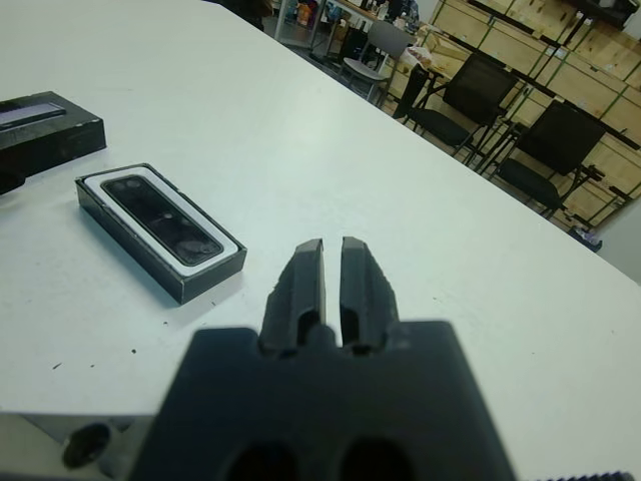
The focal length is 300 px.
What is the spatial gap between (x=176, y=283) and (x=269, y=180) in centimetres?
16.7

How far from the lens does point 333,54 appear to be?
3.510 meters

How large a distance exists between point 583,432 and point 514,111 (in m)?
2.537

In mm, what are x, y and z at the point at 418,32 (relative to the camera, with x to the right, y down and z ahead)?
(761, -1956, 2570)

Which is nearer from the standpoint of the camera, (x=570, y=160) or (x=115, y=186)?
(x=115, y=186)

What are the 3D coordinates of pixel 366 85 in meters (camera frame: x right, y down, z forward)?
(0.302, -1.467, 2.541)

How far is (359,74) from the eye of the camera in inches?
84.56

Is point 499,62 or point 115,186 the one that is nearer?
point 115,186

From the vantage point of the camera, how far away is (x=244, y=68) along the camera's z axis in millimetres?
500

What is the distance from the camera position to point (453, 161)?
0.558 m

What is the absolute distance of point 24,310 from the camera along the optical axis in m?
0.145

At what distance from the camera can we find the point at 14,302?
0.477ft

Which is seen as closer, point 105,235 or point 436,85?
point 105,235

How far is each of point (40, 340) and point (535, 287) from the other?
1.445 feet

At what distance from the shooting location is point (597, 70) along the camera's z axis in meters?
1.836

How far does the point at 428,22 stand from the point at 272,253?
3182mm

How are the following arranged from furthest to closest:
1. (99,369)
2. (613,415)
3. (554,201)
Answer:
(554,201)
(613,415)
(99,369)

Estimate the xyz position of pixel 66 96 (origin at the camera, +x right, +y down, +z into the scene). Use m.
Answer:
(-0.252, -0.153, 0.275)

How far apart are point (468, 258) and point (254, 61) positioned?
510mm

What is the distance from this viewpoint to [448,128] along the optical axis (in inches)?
78.86

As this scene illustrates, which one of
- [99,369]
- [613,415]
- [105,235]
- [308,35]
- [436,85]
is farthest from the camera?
[308,35]

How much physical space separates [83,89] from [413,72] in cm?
211.4

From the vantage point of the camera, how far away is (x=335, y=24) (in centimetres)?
338.8
